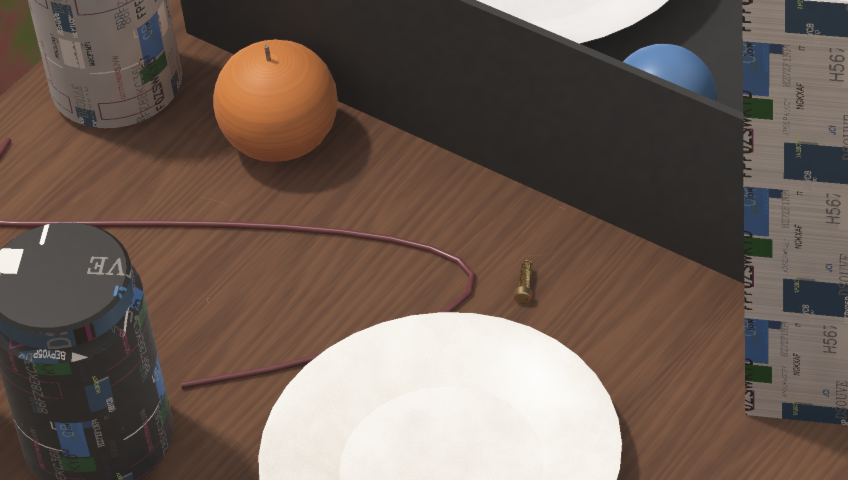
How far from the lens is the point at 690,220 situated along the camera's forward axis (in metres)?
1.566

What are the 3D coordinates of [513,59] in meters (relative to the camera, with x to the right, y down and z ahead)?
(0.046, -0.092, 1.566)

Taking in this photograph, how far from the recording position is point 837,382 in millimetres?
1484

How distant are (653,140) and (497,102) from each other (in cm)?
9.9

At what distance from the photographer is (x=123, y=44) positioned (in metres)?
1.638

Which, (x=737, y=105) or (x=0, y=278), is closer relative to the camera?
(x=0, y=278)

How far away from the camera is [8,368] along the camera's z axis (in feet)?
4.773

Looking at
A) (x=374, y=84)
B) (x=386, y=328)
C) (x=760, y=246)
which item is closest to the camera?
(x=760, y=246)

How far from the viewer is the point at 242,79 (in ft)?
5.325

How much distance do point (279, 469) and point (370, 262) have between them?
152 mm

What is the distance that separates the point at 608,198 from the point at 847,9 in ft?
1.036

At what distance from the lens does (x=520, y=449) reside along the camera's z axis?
59.42 inches

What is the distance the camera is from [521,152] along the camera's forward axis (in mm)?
1616

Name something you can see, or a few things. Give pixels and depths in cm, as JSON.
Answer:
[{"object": "bolt", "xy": [524, 284], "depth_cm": 157.7}]

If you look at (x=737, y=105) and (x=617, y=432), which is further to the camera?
(x=737, y=105)

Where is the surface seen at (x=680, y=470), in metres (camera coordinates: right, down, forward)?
(0.125, 0.112, 1.498)

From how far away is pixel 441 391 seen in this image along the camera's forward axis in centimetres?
153.8

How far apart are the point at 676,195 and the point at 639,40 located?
16.3cm
